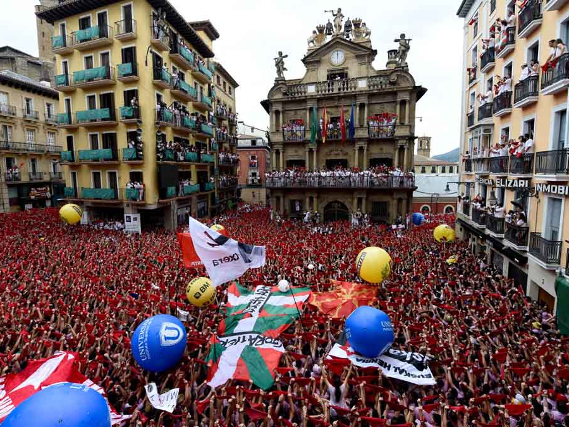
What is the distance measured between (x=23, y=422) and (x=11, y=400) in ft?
10.8

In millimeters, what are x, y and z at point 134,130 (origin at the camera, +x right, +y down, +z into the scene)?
(-10866, -6012, 26054)

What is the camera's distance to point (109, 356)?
9.35 metres

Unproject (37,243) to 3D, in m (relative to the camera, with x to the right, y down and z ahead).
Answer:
(-13.95, 1.71, 20.21)

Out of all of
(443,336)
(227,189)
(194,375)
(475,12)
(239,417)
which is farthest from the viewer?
(227,189)

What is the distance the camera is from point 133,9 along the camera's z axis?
81.9 feet

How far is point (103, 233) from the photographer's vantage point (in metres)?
24.9

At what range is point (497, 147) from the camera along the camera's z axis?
17205 millimetres

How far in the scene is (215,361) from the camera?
29.2 feet

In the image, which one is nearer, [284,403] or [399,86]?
[284,403]

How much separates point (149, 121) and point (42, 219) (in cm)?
1210

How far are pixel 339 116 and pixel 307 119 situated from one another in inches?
109

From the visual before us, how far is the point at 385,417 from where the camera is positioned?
23.2ft

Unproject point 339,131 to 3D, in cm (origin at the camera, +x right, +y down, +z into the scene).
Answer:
(468, -706, 3101)

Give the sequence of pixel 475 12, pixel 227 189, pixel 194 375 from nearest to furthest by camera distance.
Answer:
pixel 194 375 → pixel 475 12 → pixel 227 189

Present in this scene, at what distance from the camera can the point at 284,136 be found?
32.6 metres

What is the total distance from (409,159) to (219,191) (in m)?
21.4

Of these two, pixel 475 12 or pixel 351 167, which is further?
pixel 351 167

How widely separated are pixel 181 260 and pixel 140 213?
40.5ft

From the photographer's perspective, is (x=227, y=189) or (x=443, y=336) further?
(x=227, y=189)

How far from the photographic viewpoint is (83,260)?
17860 mm

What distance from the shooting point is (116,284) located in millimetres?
14849

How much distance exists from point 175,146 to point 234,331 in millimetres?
21299
